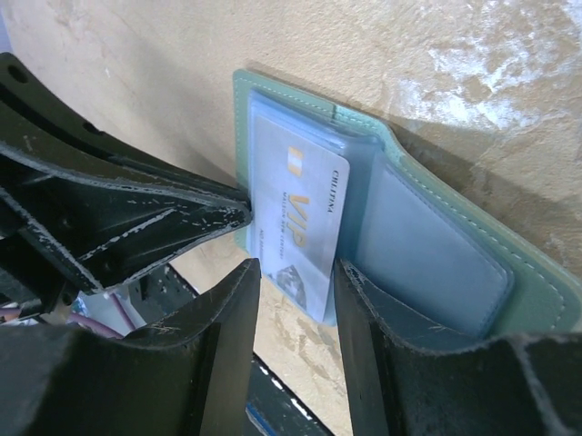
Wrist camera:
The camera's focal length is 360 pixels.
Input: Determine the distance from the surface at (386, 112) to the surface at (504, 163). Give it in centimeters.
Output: About 4.2 cm
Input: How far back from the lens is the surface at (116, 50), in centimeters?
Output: About 24.9 cm
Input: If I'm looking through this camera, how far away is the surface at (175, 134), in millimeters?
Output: About 231 mm
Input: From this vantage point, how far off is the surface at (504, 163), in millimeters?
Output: About 104 mm
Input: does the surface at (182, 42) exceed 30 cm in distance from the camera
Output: No
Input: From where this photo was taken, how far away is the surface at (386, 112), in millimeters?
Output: About 125 mm
